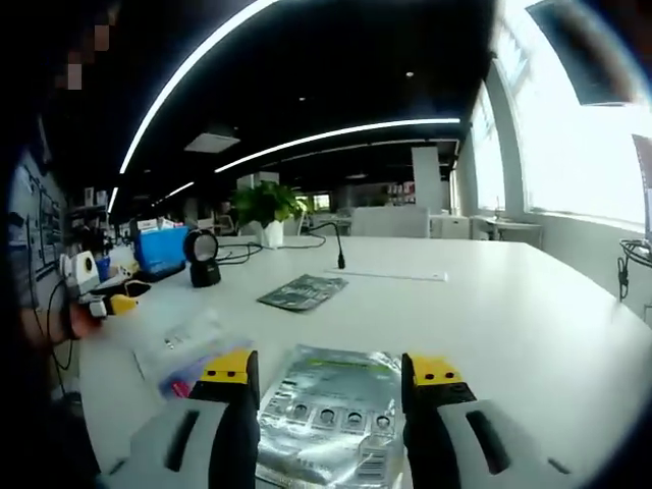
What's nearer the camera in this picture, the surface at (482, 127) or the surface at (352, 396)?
the surface at (352, 396)

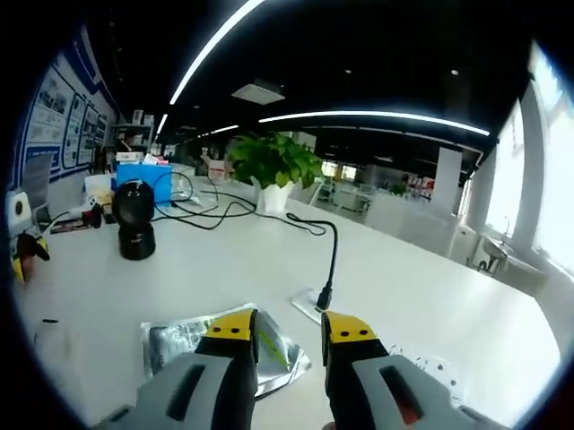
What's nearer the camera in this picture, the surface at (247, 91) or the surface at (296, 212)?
the surface at (296, 212)

